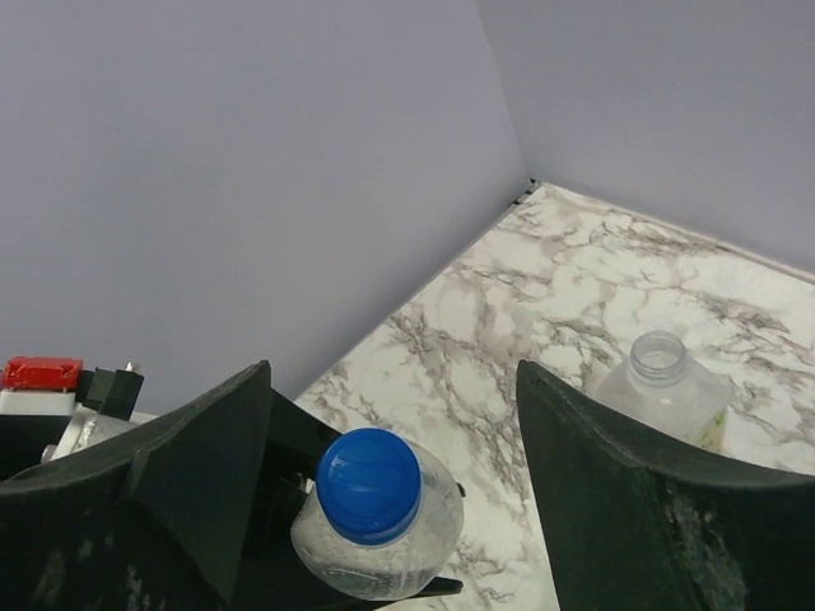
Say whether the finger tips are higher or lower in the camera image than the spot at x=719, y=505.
higher

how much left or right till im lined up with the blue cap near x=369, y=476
left by 6 mm

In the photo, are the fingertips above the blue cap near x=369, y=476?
yes

